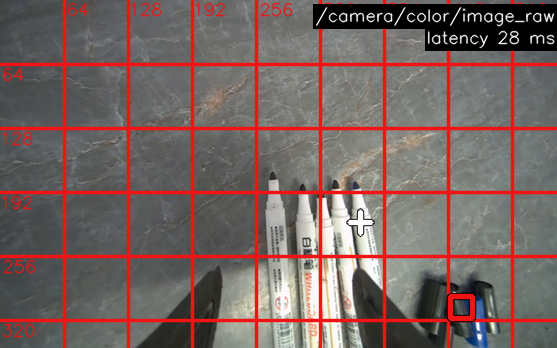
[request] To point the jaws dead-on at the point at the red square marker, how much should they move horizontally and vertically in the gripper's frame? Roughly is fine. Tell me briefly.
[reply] Jog 14 centimetres to the right and 7 centimetres down.
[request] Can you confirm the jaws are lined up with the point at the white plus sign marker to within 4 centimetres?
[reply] no
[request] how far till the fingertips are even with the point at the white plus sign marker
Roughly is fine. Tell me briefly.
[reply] I'd say 5 centimetres.
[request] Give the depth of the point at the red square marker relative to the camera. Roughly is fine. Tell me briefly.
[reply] Depth: 15 centimetres.
